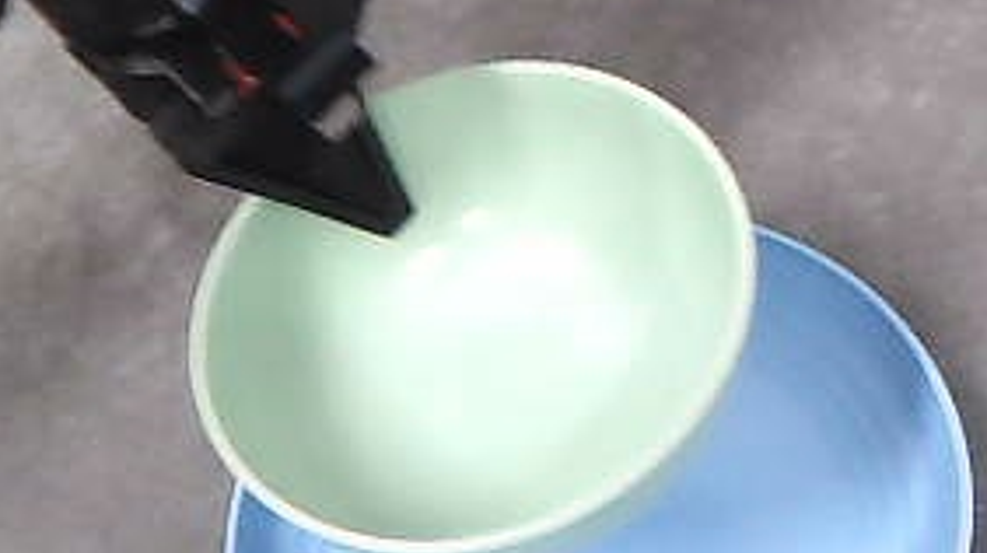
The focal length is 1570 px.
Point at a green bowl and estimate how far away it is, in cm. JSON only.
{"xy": [456, 390], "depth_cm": 41.3}
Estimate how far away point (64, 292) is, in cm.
54.6
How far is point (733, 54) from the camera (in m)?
0.517
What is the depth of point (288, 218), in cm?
41.4
